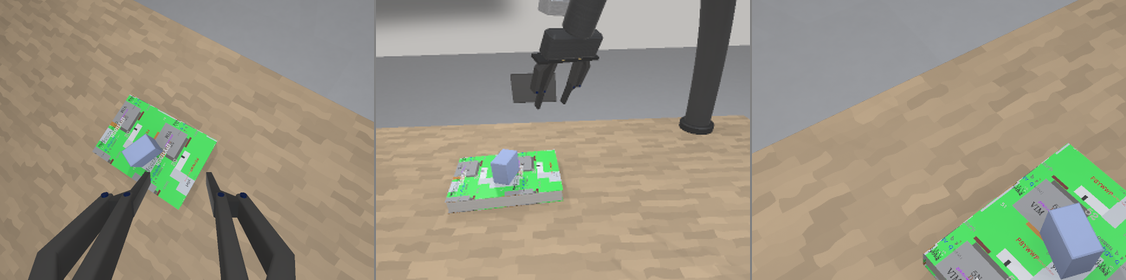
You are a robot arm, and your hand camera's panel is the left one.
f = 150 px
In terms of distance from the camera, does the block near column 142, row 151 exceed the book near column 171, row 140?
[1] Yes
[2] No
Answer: [2] No
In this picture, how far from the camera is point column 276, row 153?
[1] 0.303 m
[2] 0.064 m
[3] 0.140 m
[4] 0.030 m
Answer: [1] 0.303 m
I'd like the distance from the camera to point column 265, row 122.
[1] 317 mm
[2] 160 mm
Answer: [1] 317 mm
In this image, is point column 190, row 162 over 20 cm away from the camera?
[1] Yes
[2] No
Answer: [1] Yes
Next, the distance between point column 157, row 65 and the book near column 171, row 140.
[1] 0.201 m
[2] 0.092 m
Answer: [1] 0.201 m
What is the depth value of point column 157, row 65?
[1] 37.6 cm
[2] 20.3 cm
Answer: [1] 37.6 cm
